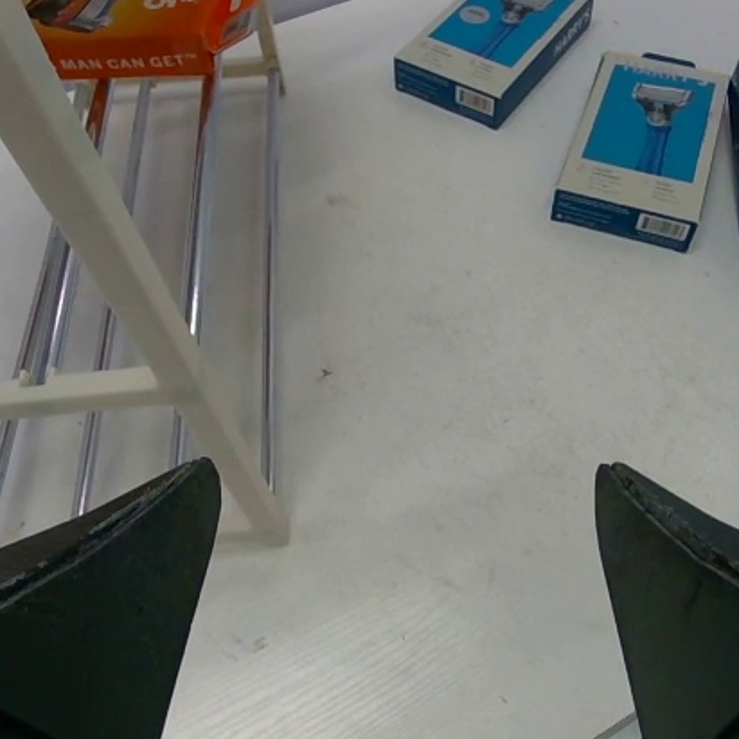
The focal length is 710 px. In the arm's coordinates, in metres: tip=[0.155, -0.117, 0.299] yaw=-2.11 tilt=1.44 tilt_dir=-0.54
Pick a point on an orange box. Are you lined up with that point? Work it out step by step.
Orange box: at (115, 15)
Spot straight below the gripper: (427, 694)
Offset right in the image ≈ -0.164 m
Offset up in the image ≈ 0.290 m
Image right, in the arm's axes = (cos(yaw), sin(yaw)) = (cos(-2.11), sin(-2.11)) = (-0.513, -0.858)
Image up, in the arm's axes = (-sin(yaw), cos(yaw)) = (0.858, -0.513)
Move = offset right * image right + offset up * image up = -0.164 * (-0.513, -0.858) + 0.290 * (0.858, -0.513) = (0.333, -0.008) m
Target = tip + move = (0.155, -0.117) + (0.333, -0.008) = (0.488, -0.125) m
Distance to move = sqrt(0.333^2 + (-0.008)^2) = 0.333 m
Lined up (within 0.02 m)? 0.333 >= 0.02, so no
